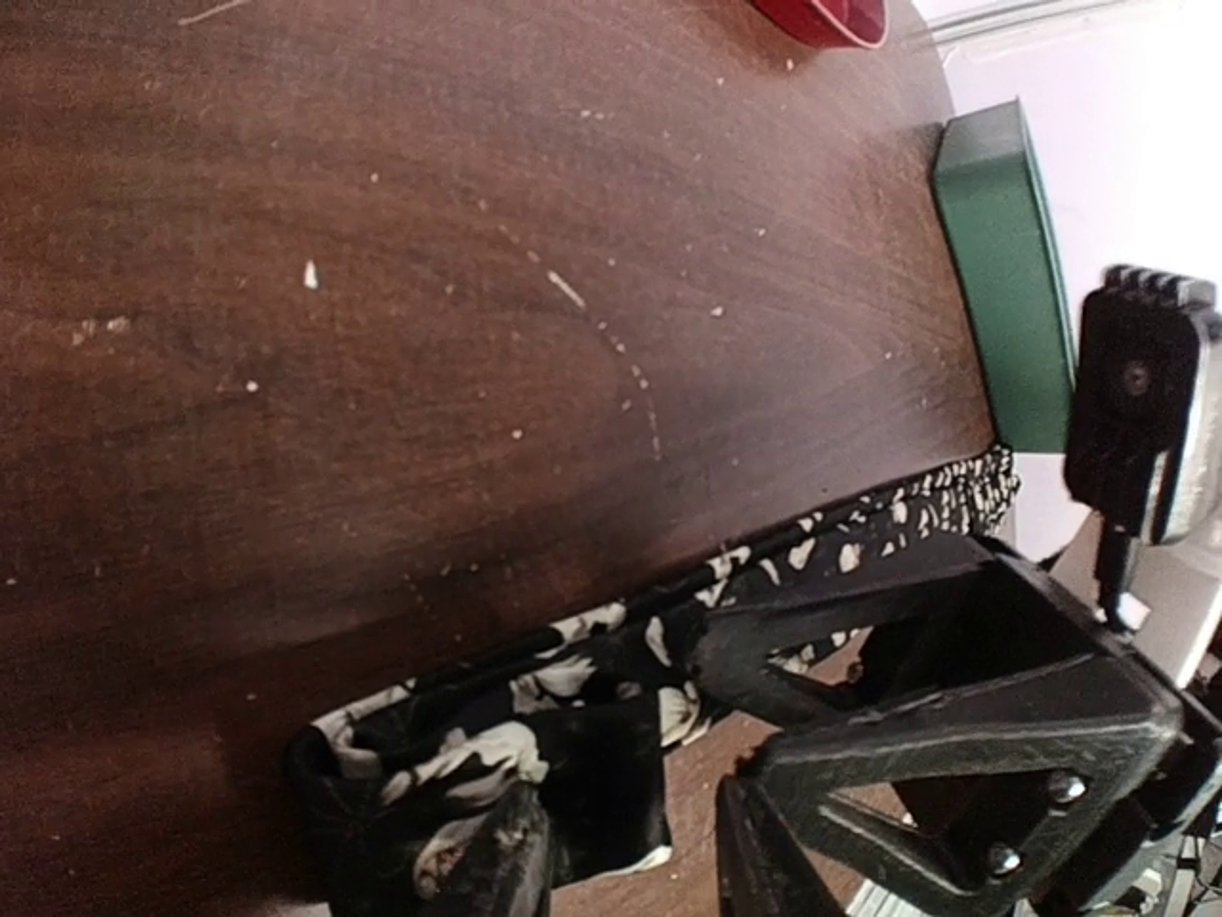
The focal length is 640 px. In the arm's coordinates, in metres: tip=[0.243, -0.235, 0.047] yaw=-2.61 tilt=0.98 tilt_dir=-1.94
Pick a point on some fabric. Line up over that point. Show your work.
Fabric: at (575, 711)
Where the gripper would land: (566, 781)
Gap right in the image ≈ 0.005 m
Gap up in the image ≈ 0.012 m
Image right, in the arm's axes = (cos(yaw), sin(yaw)) = (cos(-2.61), sin(-2.61)) = (-0.862, -0.507)
Image up, in the arm's axes = (-sin(yaw), cos(yaw)) = (0.507, -0.862)
Move = gap right · image right + gap up · image up = 0.005 · (-0.862, -0.507) + 0.012 · (0.507, -0.862) = (0.002, -0.013) m
Goal = tip + move = (0.243, -0.235) + (0.002, -0.013) = (0.245, -0.248) m
Distance to move = √(0.002² + (-0.013)²) = 0.013 m
Already lined up (within 0.02 m)? 0.013 < 0.02, so yes
